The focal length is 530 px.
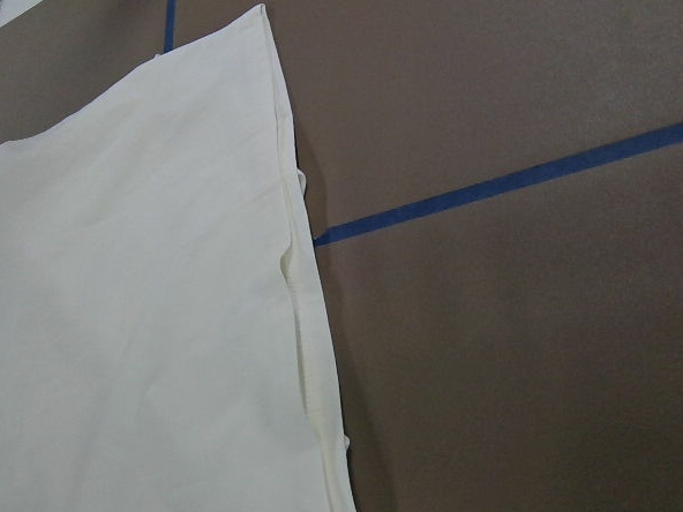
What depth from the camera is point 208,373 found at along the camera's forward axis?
1.056 ft

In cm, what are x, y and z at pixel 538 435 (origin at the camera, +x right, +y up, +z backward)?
(8.7, -7.9, -23.6)

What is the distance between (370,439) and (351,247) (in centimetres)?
10.7

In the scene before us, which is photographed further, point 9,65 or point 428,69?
point 9,65

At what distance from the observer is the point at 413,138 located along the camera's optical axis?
31.9 centimetres

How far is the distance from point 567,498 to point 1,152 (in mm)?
563

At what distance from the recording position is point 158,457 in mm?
320

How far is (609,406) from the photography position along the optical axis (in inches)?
8.94

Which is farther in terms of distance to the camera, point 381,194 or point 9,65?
point 9,65

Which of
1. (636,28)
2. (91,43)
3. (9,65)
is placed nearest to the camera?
(636,28)

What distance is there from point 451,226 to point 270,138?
0.492 feet

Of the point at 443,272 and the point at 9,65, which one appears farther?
the point at 9,65

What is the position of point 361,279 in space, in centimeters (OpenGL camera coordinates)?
(1.1, -1.3, -30.2)

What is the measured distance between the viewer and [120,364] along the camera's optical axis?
356 mm

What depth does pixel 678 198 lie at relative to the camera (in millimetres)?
242

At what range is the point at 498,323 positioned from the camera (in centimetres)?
25.9

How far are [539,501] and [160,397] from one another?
22.3cm

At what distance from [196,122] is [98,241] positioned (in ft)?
0.390

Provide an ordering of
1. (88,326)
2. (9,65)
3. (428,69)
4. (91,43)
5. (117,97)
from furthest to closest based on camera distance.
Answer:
(9,65) > (91,43) > (117,97) > (88,326) > (428,69)

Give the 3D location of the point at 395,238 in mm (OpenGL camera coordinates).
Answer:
(30, 10, -301)

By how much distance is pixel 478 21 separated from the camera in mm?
327

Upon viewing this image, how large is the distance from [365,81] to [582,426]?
24.2 centimetres

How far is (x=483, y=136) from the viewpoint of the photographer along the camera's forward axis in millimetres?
298
